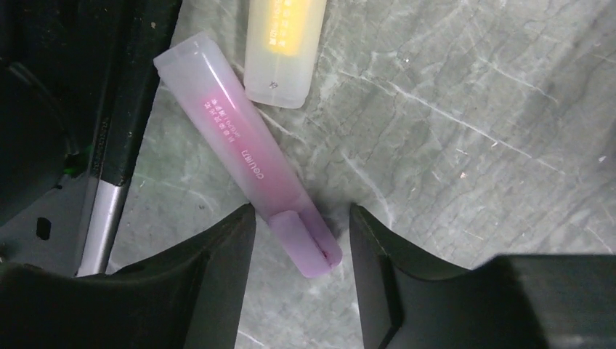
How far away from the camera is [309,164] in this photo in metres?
0.14

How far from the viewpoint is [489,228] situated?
0.15 metres

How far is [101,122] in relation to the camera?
123 millimetres

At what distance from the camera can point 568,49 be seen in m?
0.11

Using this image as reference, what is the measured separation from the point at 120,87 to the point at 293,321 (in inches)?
6.45

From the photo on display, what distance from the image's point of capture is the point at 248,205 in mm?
140

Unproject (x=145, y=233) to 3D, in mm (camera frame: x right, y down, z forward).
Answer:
(-89, 32, 166)

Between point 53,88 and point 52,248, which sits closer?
point 53,88

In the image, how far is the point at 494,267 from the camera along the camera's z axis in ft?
0.11

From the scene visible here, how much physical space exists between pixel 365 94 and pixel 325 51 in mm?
22

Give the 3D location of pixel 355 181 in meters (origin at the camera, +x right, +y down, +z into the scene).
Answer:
(0.019, 0.004, 0.143)

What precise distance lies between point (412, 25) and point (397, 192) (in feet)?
0.23

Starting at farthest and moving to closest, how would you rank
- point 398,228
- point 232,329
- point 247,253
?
point 398,228, point 247,253, point 232,329

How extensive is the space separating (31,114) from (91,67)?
0.02m

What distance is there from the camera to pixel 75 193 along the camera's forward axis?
141mm

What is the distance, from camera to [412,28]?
108 mm

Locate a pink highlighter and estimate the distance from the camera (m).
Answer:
[240,153], 0.122 m

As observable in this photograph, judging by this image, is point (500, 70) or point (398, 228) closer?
point (500, 70)
